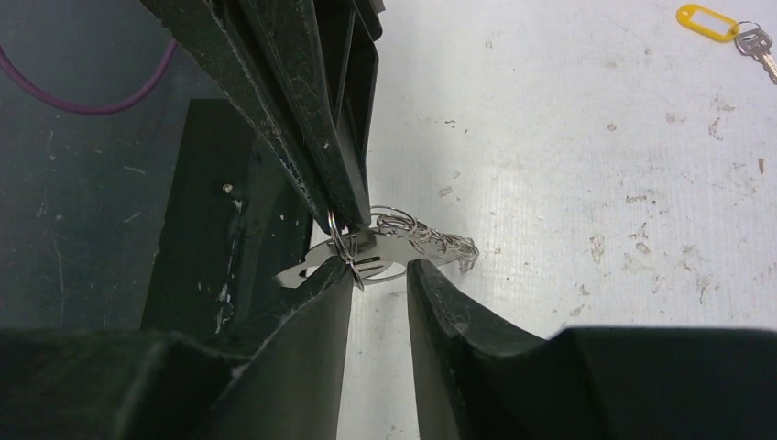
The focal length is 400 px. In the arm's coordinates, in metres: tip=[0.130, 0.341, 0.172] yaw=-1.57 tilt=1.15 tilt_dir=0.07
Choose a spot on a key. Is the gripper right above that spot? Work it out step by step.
Key: pixel (753, 41)
Going straight down, the gripper lands at: (379, 270)
Gap right in the picture: about 0.285 m
Gap up in the picture: about 0.206 m
Picture right, in the arm's axes = (cos(yaw), sin(yaw)) = (cos(-1.57), sin(-1.57)) = (0.001, -1.000)
Picture up, in the arm's axes = (-sin(yaw), cos(yaw)) = (1.000, 0.001)
Move = gap right * picture right + gap up * picture up = 0.285 * (0.001, -1.000) + 0.206 * (1.000, 0.001) = (0.206, -0.285) m
Goal = tip + move = (0.130, 0.341) + (0.206, -0.285) = (0.336, 0.056) m
Length of the move = sqrt(0.206^2 + (-0.285)^2) = 0.352 m
Lined up (within 0.02 m)? 0.352 >= 0.02, so no
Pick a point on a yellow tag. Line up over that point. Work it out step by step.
Yellow tag: pixel (703, 20)
Going straight down, the gripper lands at: (379, 270)
Gap right in the picture: about 0.252 m
Gap up in the picture: about 0.230 m
Picture right, in the arm's axes = (cos(yaw), sin(yaw)) = (cos(-1.57), sin(-1.57)) = (0.001, -1.000)
Picture up, in the arm's axes = (-sin(yaw), cos(yaw)) = (1.000, 0.001)
Move = gap right * picture right + gap up * picture up = 0.252 * (0.001, -1.000) + 0.230 * (1.000, 0.001) = (0.230, -0.252) m
Goal = tip + move = (0.130, 0.341) + (0.230, -0.252) = (0.360, 0.089) m
Length of the move = sqrt(0.230^2 + (-0.252)^2) = 0.341 m
Lined up to begin with (within 0.02 m)? 0.341 >= 0.02, so no
